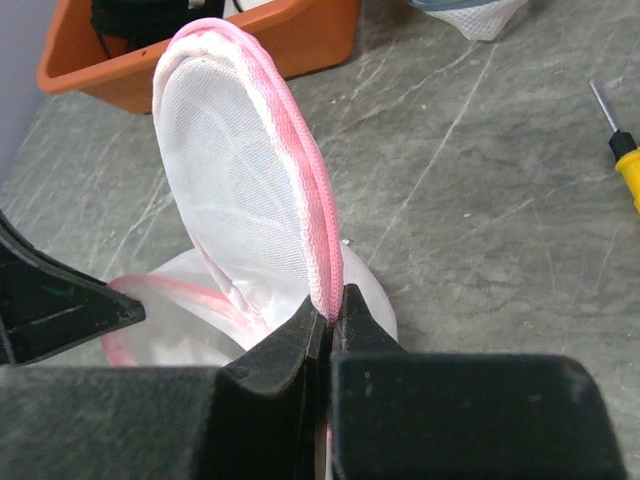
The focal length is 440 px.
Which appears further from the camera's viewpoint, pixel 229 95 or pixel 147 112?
pixel 147 112

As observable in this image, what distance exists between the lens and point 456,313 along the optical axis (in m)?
0.292

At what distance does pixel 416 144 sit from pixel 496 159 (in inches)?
2.66

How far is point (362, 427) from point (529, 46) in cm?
37.7

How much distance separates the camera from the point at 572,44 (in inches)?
12.18

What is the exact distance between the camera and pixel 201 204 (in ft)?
0.665

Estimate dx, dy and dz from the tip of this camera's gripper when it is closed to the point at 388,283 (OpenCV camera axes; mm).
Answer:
(46, 15, 175)

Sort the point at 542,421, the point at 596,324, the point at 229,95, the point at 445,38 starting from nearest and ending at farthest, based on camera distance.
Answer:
the point at 542,421 → the point at 229,95 → the point at 596,324 → the point at 445,38

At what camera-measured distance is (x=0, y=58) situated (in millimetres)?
709

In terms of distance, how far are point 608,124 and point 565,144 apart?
30mm

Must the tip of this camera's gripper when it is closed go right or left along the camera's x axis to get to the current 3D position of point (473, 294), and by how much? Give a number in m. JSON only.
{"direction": "right", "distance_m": 0.099}

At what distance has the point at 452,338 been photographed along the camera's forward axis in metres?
0.288

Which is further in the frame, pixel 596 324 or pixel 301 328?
pixel 596 324

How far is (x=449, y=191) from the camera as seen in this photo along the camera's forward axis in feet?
1.060

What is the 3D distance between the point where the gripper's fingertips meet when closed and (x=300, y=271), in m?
0.025

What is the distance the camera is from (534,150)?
300 mm

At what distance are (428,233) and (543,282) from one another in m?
0.087

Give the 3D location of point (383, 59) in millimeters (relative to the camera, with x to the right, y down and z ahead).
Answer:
(60, -168, 399)

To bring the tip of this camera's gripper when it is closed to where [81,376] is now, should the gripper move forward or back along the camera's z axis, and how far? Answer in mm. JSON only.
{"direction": "back", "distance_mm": 114}

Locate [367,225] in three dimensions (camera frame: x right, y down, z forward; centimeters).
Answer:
(3.9, -1.2, 35.0)

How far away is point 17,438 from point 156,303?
0.977 feet

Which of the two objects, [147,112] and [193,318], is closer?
[193,318]

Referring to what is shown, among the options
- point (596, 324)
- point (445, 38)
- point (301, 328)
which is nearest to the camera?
point (301, 328)

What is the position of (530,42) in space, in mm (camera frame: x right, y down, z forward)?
(167, -156, 328)

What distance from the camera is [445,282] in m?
0.302

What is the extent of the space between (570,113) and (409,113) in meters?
0.125

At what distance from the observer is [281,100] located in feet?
0.363
